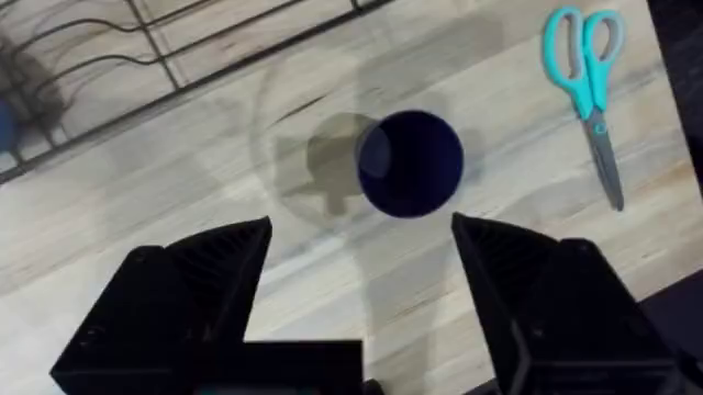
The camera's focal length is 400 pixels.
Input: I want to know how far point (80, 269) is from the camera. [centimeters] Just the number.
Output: 36.1
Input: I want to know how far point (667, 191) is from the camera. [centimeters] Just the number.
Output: 42.5
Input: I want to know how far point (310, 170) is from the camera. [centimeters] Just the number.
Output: 37.2
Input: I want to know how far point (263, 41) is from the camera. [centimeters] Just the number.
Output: 34.6
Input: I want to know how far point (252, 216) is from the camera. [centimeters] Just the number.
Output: 37.3
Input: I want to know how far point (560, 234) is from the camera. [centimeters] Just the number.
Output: 41.8
